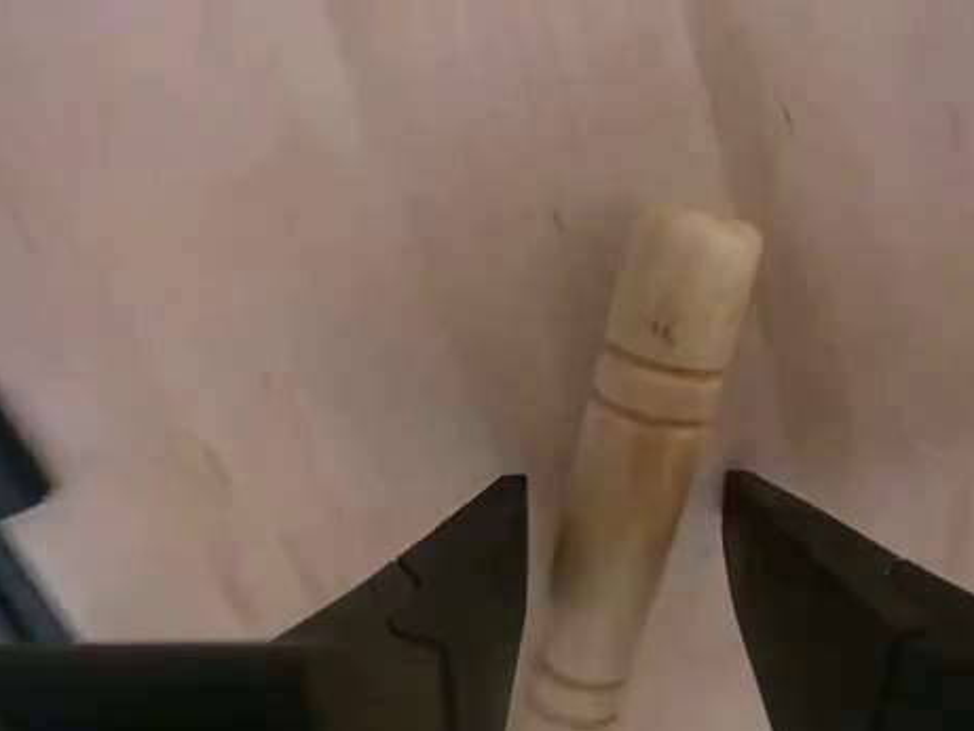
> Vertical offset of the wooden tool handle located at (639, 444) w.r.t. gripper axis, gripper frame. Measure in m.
0.017 up
